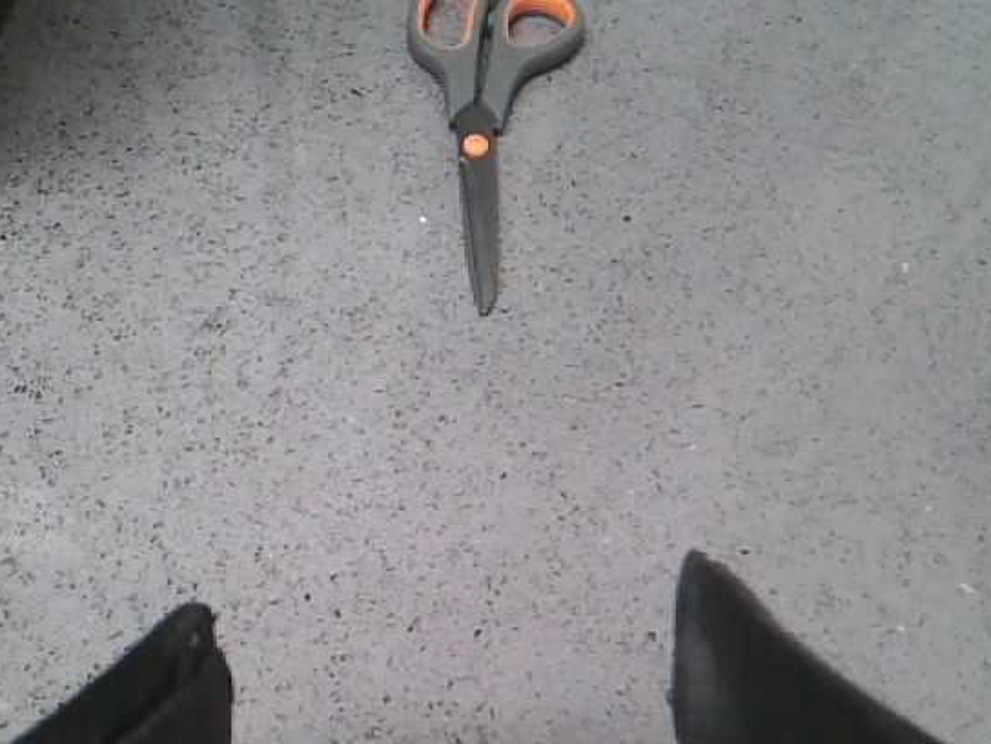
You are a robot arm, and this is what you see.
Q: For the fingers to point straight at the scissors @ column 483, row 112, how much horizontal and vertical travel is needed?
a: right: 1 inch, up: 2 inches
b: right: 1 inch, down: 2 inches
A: a
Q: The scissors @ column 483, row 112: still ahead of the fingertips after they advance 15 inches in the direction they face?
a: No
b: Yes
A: a
